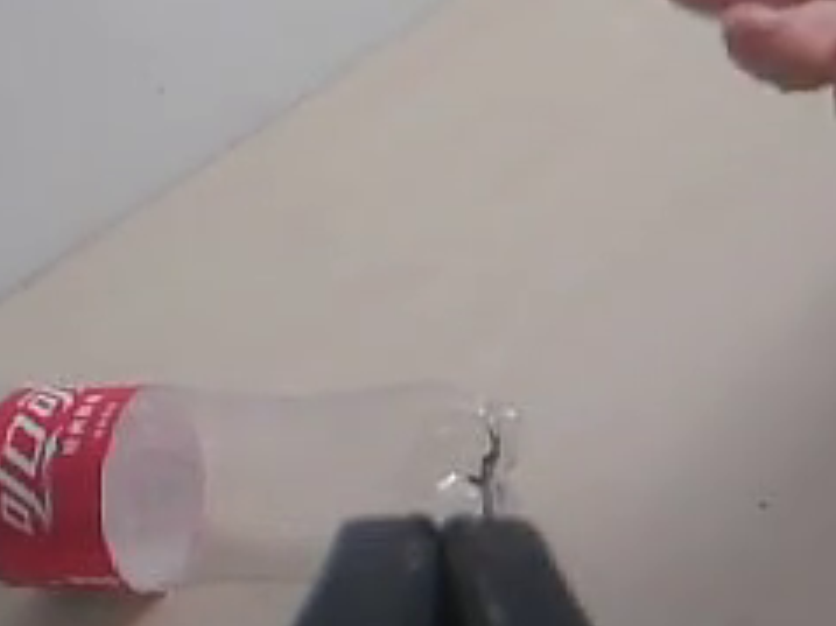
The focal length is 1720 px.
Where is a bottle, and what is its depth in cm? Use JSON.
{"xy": [68, 487], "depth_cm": 50.3}
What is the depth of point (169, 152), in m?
0.76
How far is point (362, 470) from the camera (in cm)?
56.1
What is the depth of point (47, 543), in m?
0.51
